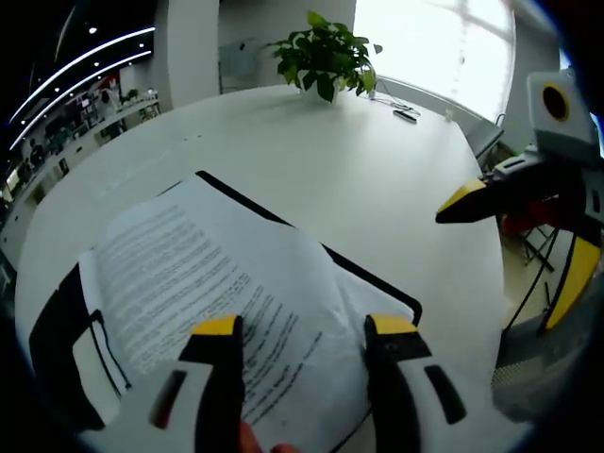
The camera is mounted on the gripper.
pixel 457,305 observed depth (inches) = 5.4
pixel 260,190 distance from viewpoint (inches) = 9.1
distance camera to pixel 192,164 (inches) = 10.8
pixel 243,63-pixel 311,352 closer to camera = pixel 311,352
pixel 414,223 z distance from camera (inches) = 8.3
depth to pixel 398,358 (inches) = 2.4
